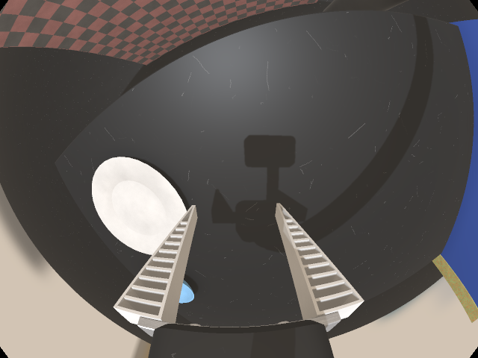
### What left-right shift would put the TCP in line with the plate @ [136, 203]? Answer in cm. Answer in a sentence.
The TCP must translate sideways to align with the plate @ [136, 203], by 16.0 cm left.

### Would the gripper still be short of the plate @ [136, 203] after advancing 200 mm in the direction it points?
No.

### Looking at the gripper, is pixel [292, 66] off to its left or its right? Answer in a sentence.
To line up with pixel [292, 66], the gripper must shift right.

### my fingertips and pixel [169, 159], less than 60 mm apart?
No.

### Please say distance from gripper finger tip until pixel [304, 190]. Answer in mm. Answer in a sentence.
The straight-line distance between the gripper tips and pixel [304, 190] is 121 mm.

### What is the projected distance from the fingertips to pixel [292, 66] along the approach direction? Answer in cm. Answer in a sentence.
Ignoring sideways offset, pixel [292, 66] is ahead of the fingertips along the approach axis by 7.7 cm.

